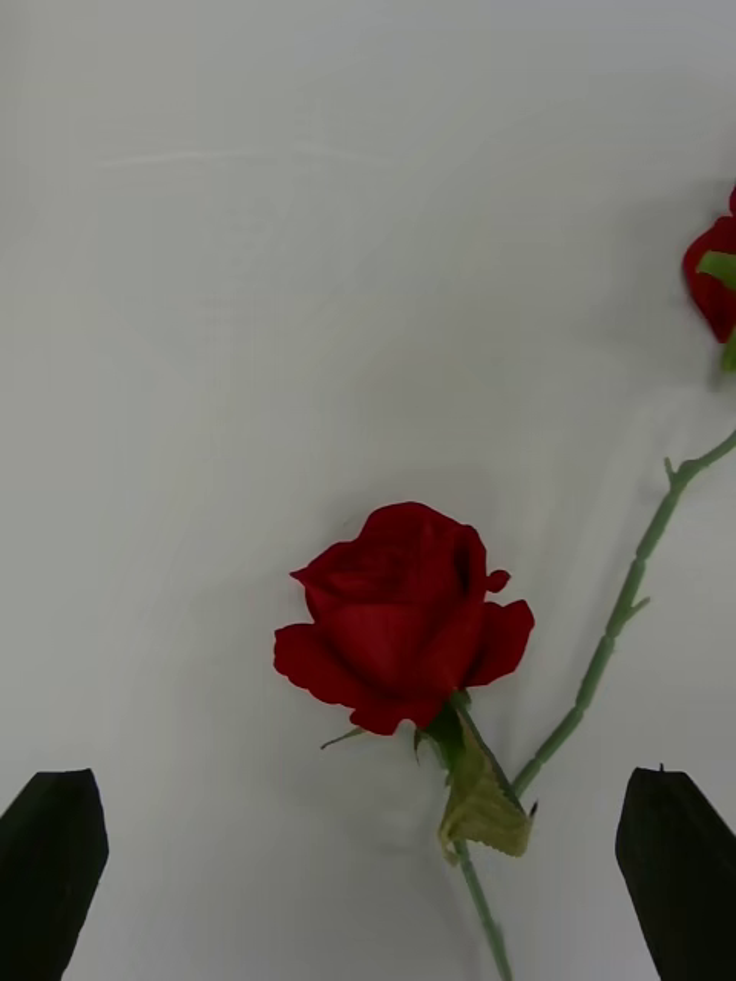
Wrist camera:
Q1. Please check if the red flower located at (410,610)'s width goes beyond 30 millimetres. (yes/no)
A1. yes

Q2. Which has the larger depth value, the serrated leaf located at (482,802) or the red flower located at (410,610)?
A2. the serrated leaf

